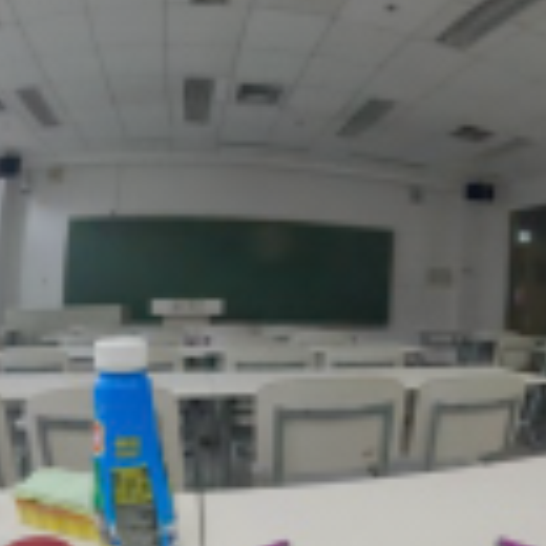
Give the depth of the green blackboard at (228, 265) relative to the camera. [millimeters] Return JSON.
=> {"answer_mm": 6323}
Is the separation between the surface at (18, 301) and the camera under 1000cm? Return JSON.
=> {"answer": true}
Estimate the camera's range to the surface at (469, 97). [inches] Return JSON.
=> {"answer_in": 154.9}
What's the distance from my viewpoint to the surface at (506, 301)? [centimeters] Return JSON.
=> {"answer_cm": 633.5}
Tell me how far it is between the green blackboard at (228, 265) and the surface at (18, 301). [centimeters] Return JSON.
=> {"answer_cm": 313.1}
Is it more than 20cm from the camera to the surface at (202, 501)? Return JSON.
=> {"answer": true}
